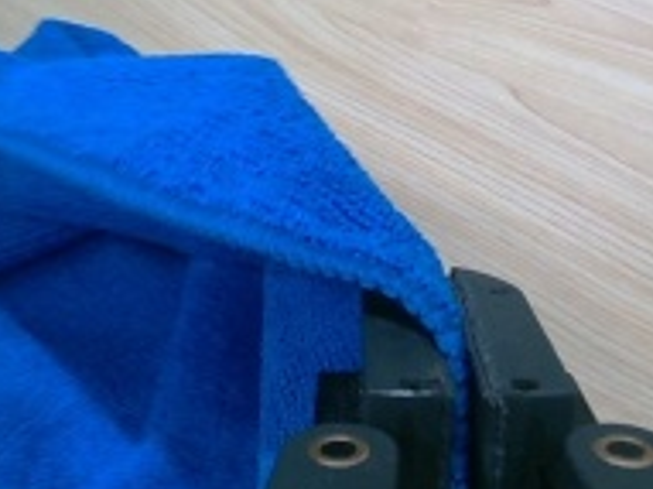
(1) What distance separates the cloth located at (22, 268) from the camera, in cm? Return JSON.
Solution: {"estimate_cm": 19.5}
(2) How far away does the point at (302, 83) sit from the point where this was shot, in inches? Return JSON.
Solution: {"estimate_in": 10.2}
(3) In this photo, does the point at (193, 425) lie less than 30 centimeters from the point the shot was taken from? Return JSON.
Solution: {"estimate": true}
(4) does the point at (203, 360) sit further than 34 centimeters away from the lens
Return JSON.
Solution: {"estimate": false}
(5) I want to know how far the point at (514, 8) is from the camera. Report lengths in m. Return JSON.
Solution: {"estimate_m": 0.273}
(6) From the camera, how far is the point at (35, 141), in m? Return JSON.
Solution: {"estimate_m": 0.151}
